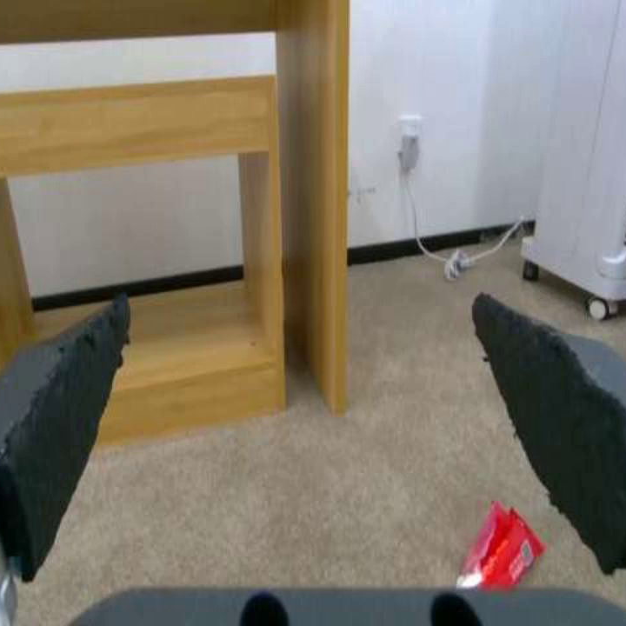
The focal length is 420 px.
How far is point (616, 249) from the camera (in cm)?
104.8
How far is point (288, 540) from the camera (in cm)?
63.8
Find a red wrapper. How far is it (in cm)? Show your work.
Position in the image: (500, 546)
Edges: (475, 542), (529, 568)
Size in the image = sqrt((529 - 475)**2 + (568 - 542)**2) = 60 px
Actual size ~ 8.0 cm
Depth = focal length * actual size / size in the image = 420 * 8.0 / 60 = 56.0 cm
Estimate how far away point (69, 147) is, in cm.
66.6
